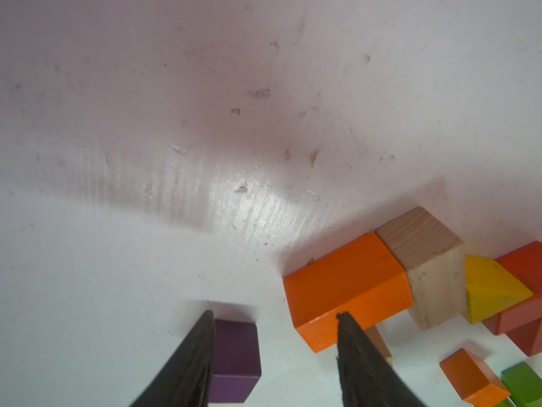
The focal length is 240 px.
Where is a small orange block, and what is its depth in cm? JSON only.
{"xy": [356, 281], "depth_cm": 11.9}
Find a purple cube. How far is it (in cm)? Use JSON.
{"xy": [235, 378], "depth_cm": 12.8}
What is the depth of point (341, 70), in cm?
9.2
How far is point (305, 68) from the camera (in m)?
0.09
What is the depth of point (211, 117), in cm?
9.2
